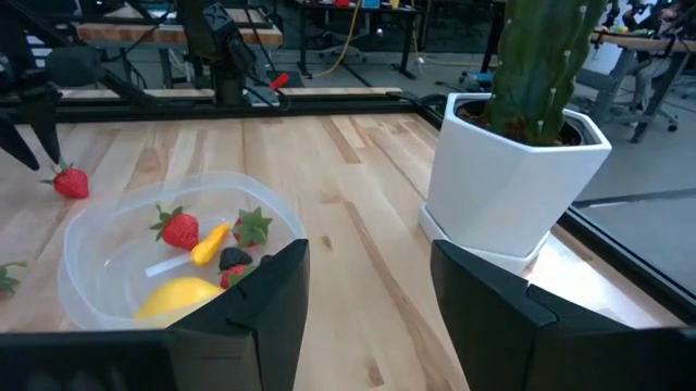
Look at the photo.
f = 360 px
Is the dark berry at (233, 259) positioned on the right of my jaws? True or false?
false
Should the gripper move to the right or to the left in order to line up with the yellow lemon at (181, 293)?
left
